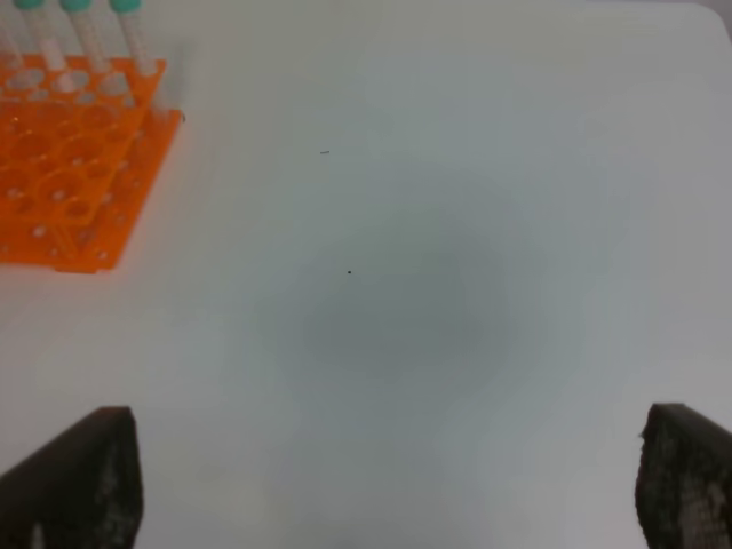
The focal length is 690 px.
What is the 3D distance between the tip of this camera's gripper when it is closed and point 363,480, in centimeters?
26.4

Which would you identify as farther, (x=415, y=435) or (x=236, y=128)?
(x=236, y=128)

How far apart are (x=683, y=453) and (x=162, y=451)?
1.076 feet

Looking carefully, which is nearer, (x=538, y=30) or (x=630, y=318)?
(x=630, y=318)

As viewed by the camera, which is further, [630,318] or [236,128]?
[236,128]

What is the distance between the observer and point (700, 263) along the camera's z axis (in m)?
0.460

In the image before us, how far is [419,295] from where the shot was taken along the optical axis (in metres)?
0.447

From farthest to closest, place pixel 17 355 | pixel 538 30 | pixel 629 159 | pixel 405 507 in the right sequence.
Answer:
pixel 538 30
pixel 629 159
pixel 17 355
pixel 405 507

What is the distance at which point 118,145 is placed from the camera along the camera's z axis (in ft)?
1.494

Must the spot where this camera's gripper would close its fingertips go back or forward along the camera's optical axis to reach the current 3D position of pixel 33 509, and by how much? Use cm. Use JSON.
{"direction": "back", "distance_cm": 3.4}

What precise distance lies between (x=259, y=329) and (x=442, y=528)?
0.161 meters

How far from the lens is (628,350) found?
1.380ft

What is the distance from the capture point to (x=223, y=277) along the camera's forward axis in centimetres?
45.9

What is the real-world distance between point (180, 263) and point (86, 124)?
0.365ft

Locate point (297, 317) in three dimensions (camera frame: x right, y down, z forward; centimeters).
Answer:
(-4.4, 2.7, 43.8)

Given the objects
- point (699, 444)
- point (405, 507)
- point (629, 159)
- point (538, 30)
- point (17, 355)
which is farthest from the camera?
point (538, 30)

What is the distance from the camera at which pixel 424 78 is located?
23.04 inches

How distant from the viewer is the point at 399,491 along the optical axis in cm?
36.8

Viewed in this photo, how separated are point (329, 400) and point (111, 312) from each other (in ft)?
0.502

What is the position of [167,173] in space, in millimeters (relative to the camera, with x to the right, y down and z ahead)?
(-149, -76, 519)

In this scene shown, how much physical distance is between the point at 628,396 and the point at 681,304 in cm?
7.9

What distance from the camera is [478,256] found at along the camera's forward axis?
466mm

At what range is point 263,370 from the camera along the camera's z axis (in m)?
0.415

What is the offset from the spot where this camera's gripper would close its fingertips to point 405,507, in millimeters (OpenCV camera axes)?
(17, 90, 243)

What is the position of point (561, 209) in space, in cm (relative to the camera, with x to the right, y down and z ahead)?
(13.5, -4.6, 49.1)

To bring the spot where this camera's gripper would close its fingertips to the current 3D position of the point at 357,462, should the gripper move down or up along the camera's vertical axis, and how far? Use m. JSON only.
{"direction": "down", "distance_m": 0.072}

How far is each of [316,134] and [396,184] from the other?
0.273 ft
